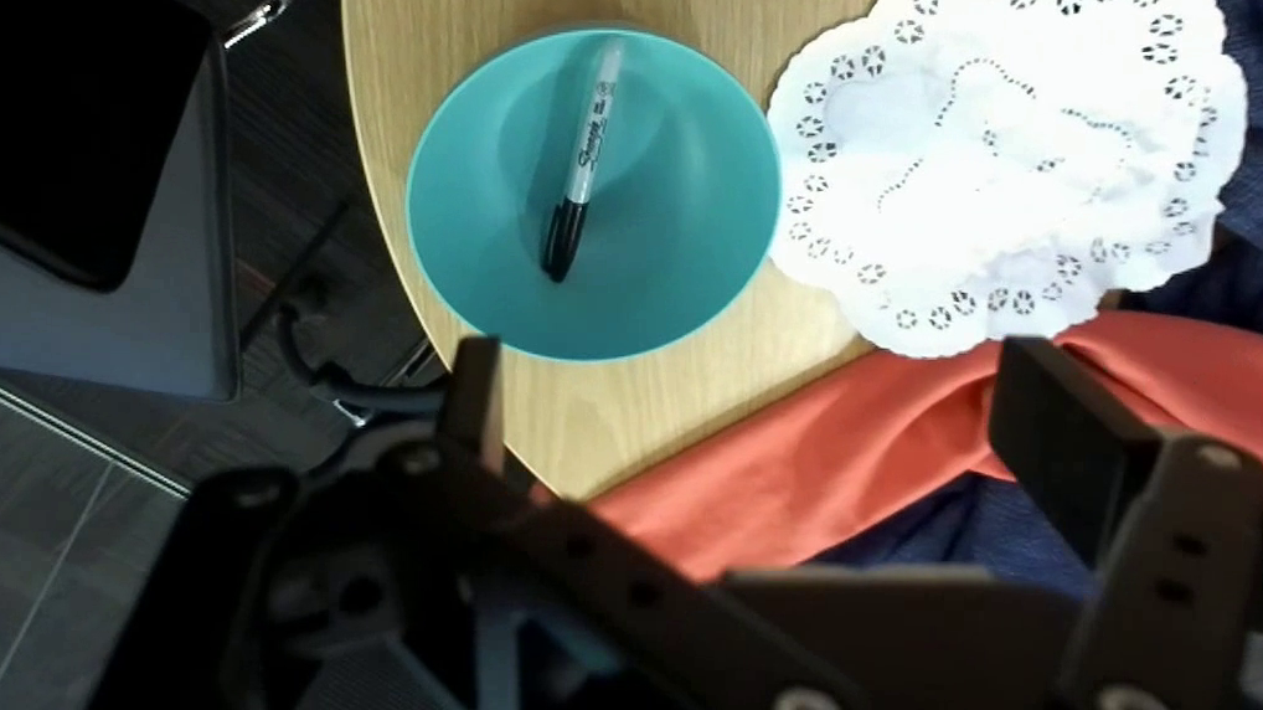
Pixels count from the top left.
the blue bowl at (680, 221) span across: 171 millimetres
measured depth of the white doily at (1010, 116): 469 millimetres
the pen at (563, 233) camera range: 445 millimetres
